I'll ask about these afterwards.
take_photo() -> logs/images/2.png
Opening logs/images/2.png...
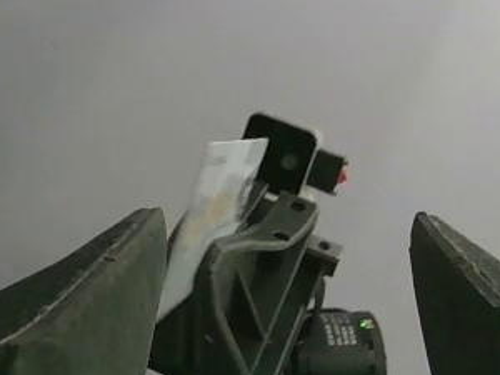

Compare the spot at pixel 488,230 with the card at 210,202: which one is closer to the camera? the card at 210,202
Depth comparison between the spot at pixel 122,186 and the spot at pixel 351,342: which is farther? the spot at pixel 122,186
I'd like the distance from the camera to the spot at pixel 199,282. 8.9in
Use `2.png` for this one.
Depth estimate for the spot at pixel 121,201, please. 29.8in
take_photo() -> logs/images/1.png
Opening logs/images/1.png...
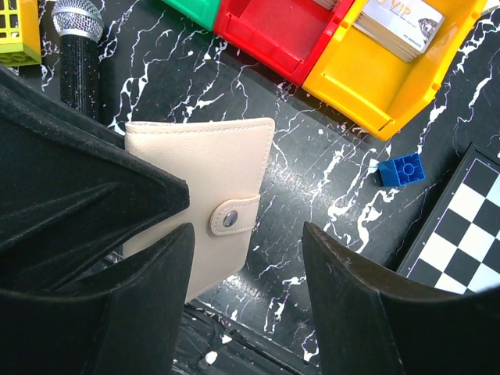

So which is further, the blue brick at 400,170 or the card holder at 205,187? the blue brick
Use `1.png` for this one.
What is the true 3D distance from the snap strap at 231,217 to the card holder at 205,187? 1.1in
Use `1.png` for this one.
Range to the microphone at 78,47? 13.1in
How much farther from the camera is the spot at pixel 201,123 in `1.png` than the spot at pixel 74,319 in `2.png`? 1.4in
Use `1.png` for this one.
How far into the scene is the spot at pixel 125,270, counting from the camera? 3.4in
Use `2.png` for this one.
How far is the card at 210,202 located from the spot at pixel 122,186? 22.5in
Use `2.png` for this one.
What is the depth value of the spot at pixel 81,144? 29.8in
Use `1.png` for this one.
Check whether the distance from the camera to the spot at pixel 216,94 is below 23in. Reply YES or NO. YES
